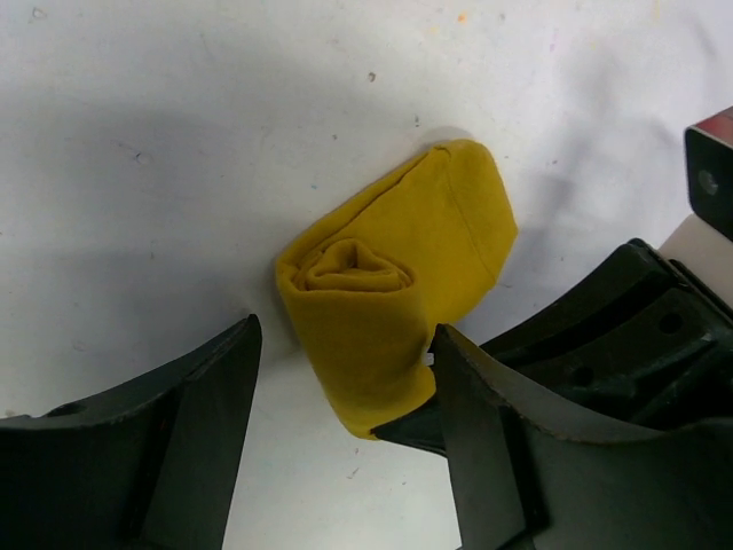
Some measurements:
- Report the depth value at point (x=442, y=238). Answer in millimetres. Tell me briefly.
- Somewhere near 177 mm.
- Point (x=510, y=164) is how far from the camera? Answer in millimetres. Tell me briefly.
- Somewhere near 204 mm.
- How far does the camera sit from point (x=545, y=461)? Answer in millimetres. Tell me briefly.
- About 57 mm.
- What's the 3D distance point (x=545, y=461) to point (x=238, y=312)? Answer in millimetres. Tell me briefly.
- Roughly 113 mm in a straight line.
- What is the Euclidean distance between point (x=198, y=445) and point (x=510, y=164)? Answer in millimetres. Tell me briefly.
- Roughly 173 mm in a straight line.
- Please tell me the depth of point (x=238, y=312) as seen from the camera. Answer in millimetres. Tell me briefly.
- 149 mm from the camera.
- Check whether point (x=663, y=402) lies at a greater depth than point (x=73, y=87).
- yes
